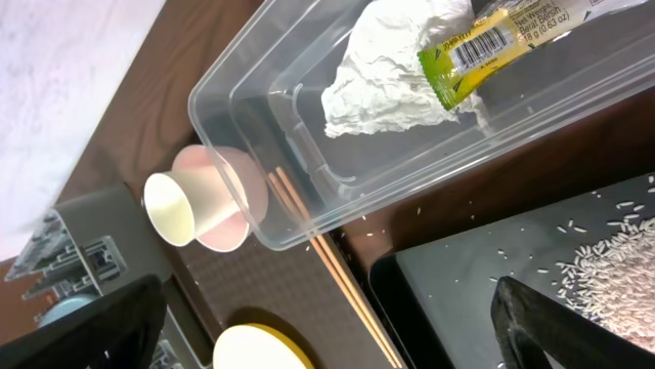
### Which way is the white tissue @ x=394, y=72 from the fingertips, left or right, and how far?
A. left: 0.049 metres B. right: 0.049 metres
B

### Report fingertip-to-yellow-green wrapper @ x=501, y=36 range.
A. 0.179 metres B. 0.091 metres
A

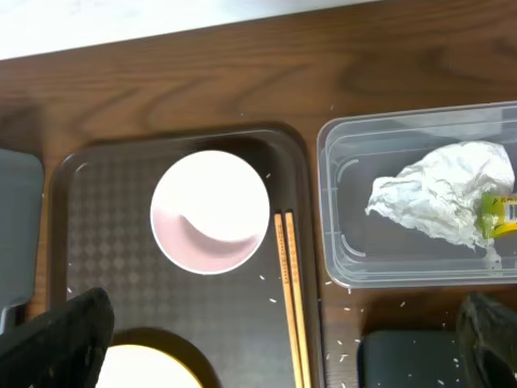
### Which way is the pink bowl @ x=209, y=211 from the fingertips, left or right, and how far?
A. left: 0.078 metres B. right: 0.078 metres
A

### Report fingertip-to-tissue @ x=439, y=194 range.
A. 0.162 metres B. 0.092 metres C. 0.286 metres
C

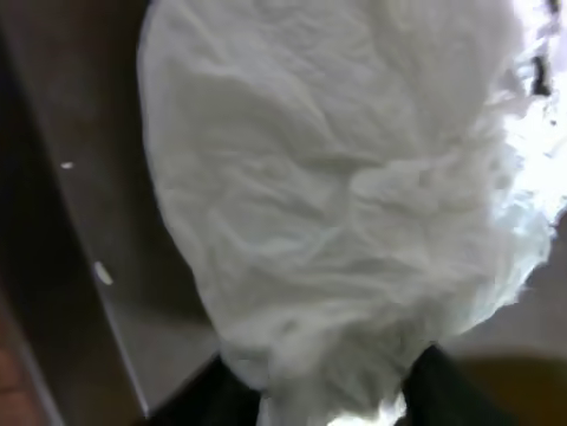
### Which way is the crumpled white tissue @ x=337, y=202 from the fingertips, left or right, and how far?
Right: 0.003 metres.

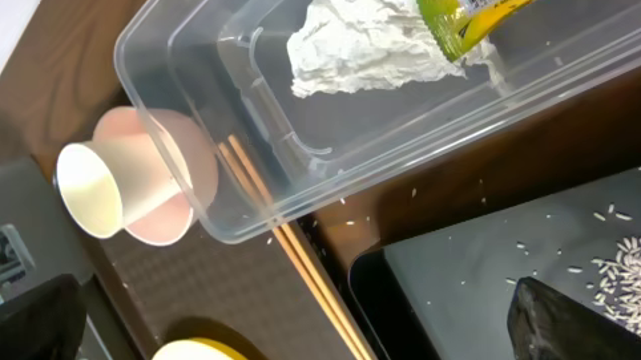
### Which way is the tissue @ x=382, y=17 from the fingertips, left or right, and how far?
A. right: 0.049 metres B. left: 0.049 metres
A

